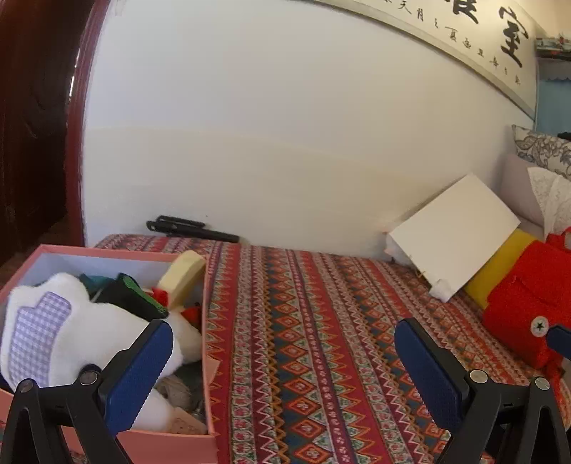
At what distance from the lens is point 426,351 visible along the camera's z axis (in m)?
0.065

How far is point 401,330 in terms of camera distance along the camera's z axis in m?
0.089

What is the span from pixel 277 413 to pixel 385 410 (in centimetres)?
13.2

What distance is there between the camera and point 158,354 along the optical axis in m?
0.076

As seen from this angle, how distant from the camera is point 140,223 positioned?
1.727 feet

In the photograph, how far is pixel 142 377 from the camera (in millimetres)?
59

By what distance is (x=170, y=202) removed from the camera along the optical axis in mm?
522

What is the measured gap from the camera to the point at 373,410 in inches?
7.31

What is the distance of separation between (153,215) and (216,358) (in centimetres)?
45.6

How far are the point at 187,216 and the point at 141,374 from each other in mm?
540

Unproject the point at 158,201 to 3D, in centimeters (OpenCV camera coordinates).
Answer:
(-33.7, -10.0, 51.5)

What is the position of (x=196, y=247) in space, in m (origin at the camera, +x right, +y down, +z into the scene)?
(-0.205, 0.019, 0.486)

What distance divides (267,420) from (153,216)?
55.5cm

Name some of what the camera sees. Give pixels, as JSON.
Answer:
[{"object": "white wall", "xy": [285, 142]}, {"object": "yellow cushion", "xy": [500, 260]}, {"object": "white board", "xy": [456, 232]}, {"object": "white plush toy", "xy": [71, 321]}, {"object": "bed", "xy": [321, 338]}, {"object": "pale yellow block", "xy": [183, 276]}]

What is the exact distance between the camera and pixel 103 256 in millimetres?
282
